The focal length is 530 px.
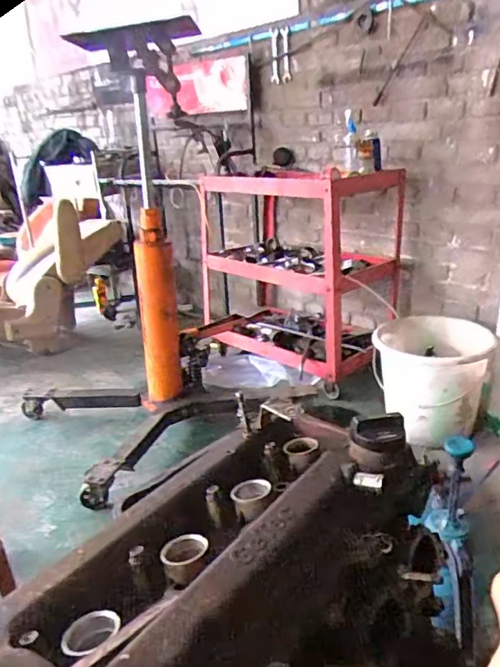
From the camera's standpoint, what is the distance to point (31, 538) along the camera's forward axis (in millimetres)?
1297

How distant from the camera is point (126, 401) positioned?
75.22 inches

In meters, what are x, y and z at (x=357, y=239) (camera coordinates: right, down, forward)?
(0.489, -0.429, 2.397)

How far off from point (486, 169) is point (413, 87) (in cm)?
53.2

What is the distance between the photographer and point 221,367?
2386mm

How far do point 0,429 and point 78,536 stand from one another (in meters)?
0.738

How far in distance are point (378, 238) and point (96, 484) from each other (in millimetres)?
1683

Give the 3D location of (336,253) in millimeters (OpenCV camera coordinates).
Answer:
(332, -308, 2017)

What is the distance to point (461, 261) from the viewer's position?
6.648ft

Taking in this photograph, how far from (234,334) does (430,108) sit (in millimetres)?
1222

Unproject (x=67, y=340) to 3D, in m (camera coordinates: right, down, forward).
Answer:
(-0.912, 0.036, 2.618)

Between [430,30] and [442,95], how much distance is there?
1.078 feet

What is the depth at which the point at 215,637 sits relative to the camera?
0.324 m

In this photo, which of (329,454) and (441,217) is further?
(441,217)

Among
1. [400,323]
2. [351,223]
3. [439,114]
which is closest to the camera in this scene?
[400,323]

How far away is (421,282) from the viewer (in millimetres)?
2113

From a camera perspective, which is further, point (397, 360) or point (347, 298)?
point (347, 298)

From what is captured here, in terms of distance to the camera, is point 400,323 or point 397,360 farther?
point 400,323

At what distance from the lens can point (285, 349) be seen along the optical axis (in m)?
2.273

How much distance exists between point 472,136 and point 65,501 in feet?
6.137

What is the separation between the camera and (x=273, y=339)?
2296mm

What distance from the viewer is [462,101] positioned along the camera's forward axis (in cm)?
198.7

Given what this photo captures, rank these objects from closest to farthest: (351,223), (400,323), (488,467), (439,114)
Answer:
(488,467) → (400,323) → (439,114) → (351,223)
